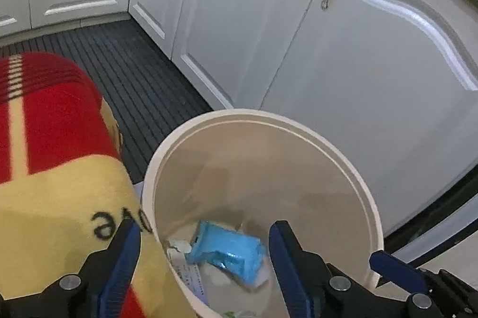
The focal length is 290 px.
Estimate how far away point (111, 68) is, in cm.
103.8
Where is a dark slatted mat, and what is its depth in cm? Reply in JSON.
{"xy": [132, 70], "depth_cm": 105.4}
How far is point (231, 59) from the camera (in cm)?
78.4
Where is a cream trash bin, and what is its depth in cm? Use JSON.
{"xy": [359, 179], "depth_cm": 32.6}
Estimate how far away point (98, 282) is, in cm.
7.7
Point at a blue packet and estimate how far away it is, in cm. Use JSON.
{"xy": [227, 251], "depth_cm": 44.7}
